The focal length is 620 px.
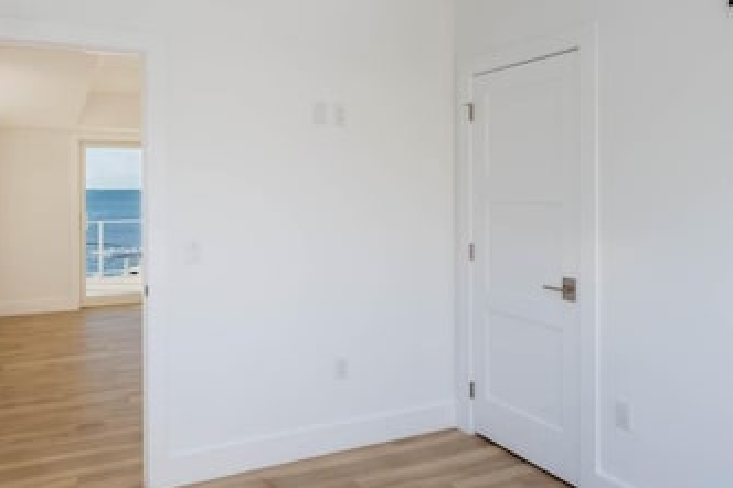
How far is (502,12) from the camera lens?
327 centimetres

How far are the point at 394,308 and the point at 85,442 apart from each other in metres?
1.88

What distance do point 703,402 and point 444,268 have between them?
153cm

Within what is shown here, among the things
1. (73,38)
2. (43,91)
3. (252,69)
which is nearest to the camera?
(73,38)

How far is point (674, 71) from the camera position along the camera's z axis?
251 centimetres

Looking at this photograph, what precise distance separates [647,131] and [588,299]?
31.4 inches

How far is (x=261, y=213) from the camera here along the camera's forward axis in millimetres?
3142

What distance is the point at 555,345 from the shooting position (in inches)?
125

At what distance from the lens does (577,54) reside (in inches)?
114

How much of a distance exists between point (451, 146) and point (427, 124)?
0.20 m

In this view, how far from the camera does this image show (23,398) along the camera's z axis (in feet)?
13.7

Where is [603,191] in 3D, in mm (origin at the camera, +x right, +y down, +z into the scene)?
(1060, -252, 2830)

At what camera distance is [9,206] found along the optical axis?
704 cm

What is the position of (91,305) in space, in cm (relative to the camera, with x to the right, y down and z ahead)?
(-340, 73, 751)

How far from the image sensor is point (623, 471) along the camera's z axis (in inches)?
112

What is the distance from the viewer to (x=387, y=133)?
3.47m

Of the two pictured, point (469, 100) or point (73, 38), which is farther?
point (469, 100)

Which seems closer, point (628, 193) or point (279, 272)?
point (628, 193)

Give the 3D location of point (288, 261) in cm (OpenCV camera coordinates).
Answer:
(-42, 8, 324)

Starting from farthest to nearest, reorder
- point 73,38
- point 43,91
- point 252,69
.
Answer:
point 43,91 > point 252,69 > point 73,38

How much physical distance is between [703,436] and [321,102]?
2.26 m

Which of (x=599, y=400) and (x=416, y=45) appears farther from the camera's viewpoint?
(x=416, y=45)

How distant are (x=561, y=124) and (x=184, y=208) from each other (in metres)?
1.87
